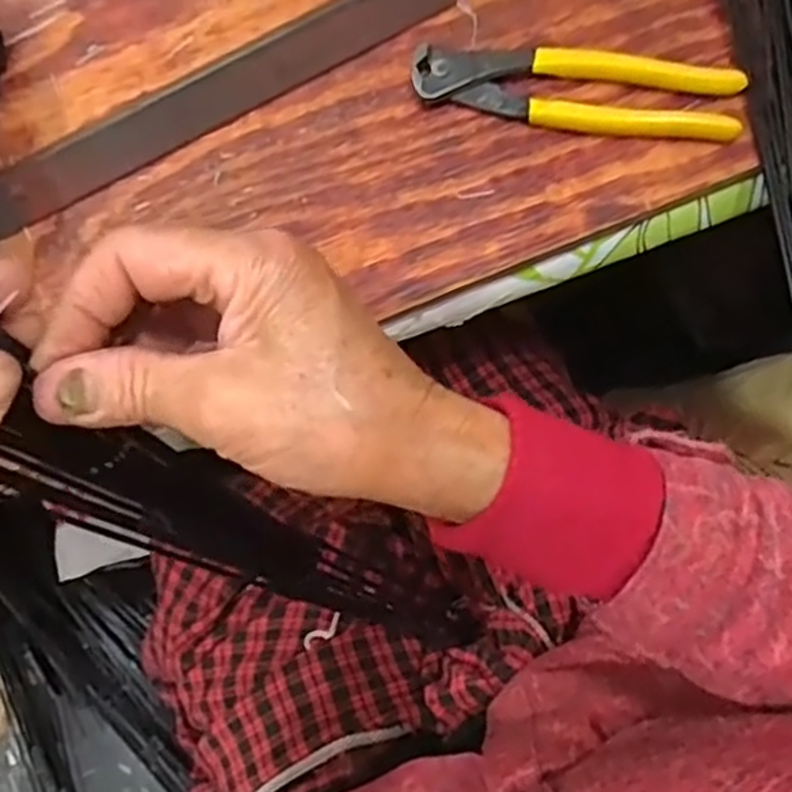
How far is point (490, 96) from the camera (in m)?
0.415
